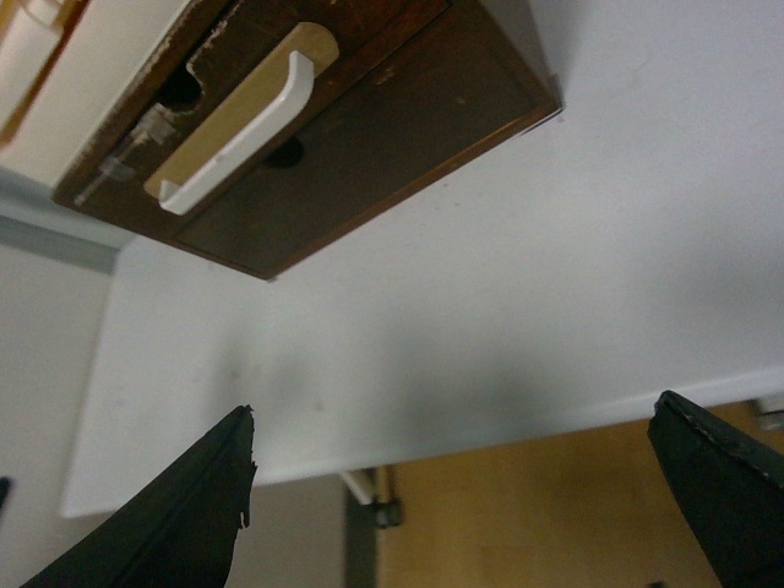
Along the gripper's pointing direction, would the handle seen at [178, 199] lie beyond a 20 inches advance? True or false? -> False
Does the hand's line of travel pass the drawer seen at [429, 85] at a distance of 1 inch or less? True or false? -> False
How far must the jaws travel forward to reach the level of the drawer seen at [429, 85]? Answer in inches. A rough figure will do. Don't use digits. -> Ten inches
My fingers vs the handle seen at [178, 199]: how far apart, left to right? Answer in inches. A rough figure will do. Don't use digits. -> Left six inches
